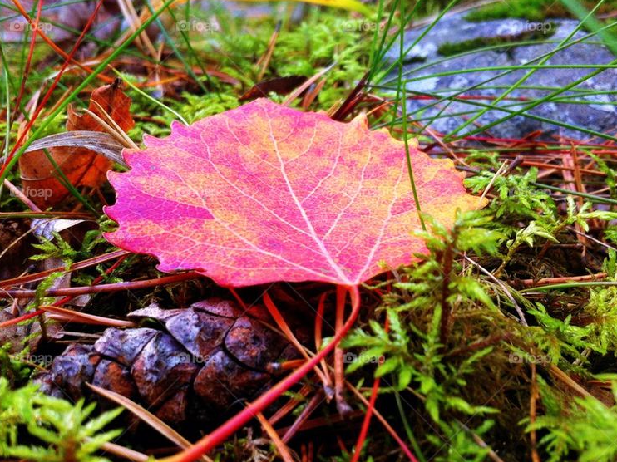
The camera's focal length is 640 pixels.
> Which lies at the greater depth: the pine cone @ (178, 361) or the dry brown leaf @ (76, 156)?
The dry brown leaf.
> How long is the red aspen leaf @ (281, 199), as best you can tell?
2.3 inches.
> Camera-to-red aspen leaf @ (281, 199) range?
4.0 inches.
